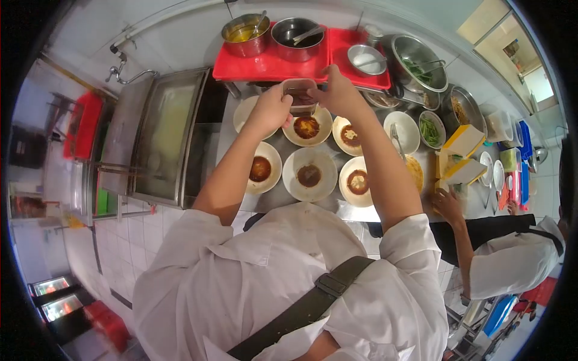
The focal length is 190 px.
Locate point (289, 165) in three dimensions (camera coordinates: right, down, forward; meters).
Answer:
(-0.004, -0.043, 0.545)

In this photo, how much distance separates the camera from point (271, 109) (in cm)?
33.4

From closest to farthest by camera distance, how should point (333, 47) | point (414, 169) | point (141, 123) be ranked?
point (333, 47) < point (414, 169) < point (141, 123)

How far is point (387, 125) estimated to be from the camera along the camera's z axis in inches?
22.49

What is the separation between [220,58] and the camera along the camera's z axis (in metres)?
0.419

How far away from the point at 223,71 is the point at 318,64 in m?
0.271

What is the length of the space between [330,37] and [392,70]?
0.210 metres

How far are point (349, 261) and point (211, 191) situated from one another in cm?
26.6

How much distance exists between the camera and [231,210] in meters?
0.368

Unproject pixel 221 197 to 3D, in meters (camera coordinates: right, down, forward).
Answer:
(-0.132, 0.034, 0.334)

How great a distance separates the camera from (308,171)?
1.844 ft

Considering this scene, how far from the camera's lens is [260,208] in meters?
0.626

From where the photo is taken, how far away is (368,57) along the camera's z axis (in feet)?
1.442

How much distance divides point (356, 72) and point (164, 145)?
2.423 feet

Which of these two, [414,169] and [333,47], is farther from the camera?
[414,169]

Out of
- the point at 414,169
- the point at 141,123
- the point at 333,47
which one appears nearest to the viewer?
the point at 333,47

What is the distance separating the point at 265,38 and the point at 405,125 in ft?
1.811

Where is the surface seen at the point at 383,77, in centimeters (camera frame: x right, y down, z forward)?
(26.2, -29.0, 41.7)

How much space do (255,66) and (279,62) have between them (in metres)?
0.083

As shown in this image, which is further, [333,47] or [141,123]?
[141,123]

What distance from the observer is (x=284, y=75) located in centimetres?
48.0

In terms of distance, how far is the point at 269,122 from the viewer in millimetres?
338
